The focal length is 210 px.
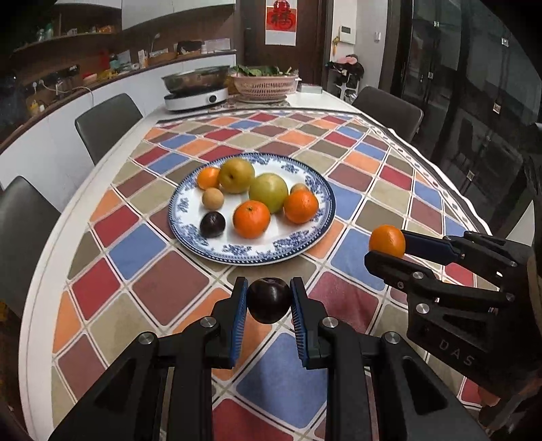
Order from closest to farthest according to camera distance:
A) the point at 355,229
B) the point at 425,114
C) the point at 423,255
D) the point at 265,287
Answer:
1. the point at 265,287
2. the point at 423,255
3. the point at 355,229
4. the point at 425,114

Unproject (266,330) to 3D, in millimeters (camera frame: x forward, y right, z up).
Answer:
(166, -2, -86)

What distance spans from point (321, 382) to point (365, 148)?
18.03 inches

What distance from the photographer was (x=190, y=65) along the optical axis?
1.275 meters

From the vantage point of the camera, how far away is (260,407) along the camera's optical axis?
0.120m

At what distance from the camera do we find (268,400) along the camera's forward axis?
124 millimetres

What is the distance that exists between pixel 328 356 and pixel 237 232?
188 mm

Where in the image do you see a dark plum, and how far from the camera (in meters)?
[268, 299], 0.101 meters

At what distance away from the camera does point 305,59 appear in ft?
5.586

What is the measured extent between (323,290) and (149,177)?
33.7 centimetres

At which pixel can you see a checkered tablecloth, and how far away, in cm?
(163, 288), 18.8 cm

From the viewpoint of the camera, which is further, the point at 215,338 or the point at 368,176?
the point at 368,176

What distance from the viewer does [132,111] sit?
26.95 inches

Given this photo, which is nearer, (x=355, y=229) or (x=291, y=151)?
(x=355, y=229)

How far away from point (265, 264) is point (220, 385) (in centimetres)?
12.6

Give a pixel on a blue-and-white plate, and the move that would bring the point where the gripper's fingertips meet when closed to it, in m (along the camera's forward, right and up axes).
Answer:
[190,237], offset (0.088, -0.086, 0.027)

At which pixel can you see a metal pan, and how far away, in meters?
(196, 83), 0.544 meters

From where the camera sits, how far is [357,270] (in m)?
0.207

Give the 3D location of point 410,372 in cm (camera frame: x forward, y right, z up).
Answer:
(4.6, 4.8, -4.8)

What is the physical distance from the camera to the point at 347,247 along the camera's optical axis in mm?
227

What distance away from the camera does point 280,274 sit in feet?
0.671
